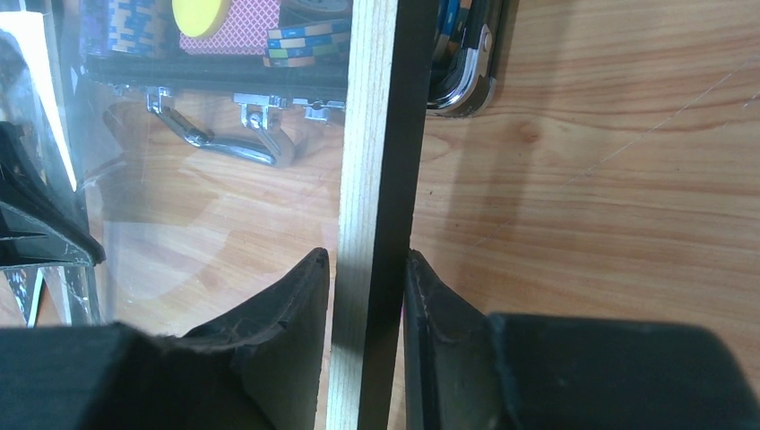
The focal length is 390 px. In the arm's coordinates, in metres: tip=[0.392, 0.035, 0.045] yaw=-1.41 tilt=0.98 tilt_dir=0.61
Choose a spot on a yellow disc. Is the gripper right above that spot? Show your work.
Yellow disc: at (194, 18)
Spot straight below the gripper: (400, 250)
Error right in the image ~ -0.112 m
Error up in the image ~ 0.123 m
Image right, in the arm's axes = (cos(yaw), sin(yaw)) = (cos(-1.41), sin(-1.41)) = (0.160, -0.987)
Image up, in the arm's axes = (-sin(yaw), cos(yaw)) = (0.987, 0.160)
Move = error right * image right + error up * image up = -0.112 * (0.160, -0.987) + 0.123 * (0.987, 0.160) = (0.103, 0.130) m
Target = tip + move = (0.392, 0.035) + (0.103, 0.130) = (0.495, 0.165) m
Distance to move = sqrt(0.103**2 + 0.130**2) = 0.166 m
Lined up (within 0.02 m)? 0.166 >= 0.02, so no
